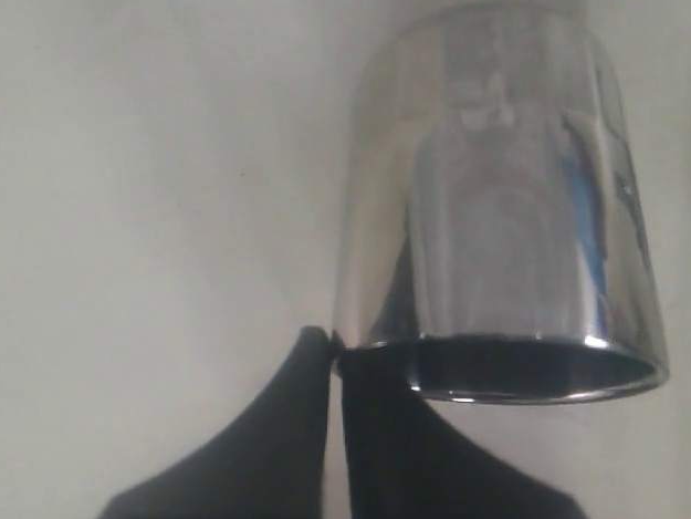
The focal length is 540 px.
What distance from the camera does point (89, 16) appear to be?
0.17 metres

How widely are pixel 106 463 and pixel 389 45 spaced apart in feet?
0.79

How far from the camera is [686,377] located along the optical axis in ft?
0.70

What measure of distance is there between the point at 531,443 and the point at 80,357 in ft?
0.66

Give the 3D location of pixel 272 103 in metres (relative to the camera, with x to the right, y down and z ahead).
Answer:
(-0.025, -0.053, 0.181)

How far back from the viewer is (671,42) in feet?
0.53

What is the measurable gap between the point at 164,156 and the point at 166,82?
0.03 m

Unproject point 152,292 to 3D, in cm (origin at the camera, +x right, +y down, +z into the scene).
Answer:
(-7.9, 1.3, 22.3)

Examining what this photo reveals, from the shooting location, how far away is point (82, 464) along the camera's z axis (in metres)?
0.28

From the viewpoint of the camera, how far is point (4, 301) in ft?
0.77

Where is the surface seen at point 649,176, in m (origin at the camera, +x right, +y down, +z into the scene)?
(0.100, -0.027, 0.180)

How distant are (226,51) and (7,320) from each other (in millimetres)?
158

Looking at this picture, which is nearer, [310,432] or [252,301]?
[310,432]

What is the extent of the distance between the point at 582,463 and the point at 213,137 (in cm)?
20.4

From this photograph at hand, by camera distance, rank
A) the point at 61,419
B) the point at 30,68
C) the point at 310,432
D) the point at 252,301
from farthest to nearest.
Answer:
the point at 61,419 → the point at 252,301 → the point at 30,68 → the point at 310,432

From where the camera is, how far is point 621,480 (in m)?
0.24

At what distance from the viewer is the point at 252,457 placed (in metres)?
0.07

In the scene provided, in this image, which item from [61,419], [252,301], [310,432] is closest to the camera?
[310,432]

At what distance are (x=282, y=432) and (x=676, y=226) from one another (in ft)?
0.55

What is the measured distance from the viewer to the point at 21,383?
0.842 feet

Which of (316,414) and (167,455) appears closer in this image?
(316,414)

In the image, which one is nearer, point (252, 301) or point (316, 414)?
point (316, 414)

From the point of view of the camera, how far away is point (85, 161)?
0.652ft
